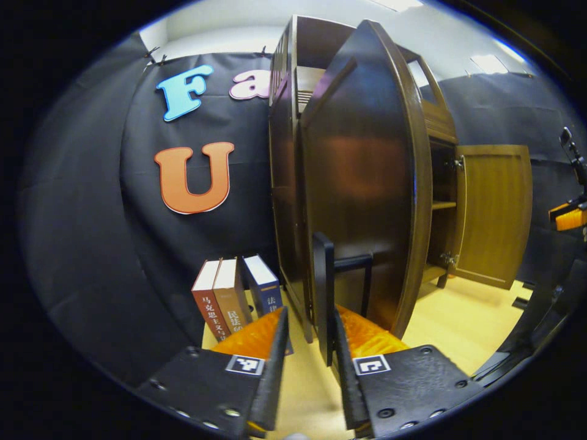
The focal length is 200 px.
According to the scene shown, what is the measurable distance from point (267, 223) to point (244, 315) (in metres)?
0.477

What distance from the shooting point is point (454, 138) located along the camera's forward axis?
413 mm

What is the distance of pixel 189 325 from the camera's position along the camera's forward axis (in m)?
0.701

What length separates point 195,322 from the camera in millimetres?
711

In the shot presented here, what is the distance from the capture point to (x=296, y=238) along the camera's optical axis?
0.355 metres

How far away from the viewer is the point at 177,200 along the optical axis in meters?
0.640

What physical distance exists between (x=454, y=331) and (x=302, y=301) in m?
0.446

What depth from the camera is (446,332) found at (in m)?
0.321

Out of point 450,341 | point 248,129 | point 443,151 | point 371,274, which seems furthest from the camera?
point 248,129

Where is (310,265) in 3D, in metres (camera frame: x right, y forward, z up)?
(0.031, 0.344, -0.094)

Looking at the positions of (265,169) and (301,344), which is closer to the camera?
(301,344)

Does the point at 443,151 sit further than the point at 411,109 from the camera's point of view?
Yes

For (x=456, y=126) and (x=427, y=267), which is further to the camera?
(x=456, y=126)

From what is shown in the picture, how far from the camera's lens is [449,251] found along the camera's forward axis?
1.695 ft

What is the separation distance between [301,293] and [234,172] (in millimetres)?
547

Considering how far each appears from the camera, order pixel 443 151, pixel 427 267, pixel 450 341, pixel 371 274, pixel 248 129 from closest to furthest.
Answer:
pixel 371 274 → pixel 450 341 → pixel 443 151 → pixel 427 267 → pixel 248 129

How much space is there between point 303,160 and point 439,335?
0.595m

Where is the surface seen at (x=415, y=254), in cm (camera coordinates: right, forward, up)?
(7.2, 9.8, -2.4)

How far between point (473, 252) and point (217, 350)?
2.302ft

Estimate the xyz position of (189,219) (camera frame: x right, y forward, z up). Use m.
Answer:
(-0.392, 0.666, 0.005)

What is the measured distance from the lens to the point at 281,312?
0.434ft

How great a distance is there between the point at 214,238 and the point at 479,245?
0.931 metres

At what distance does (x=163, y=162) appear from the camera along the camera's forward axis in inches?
23.48
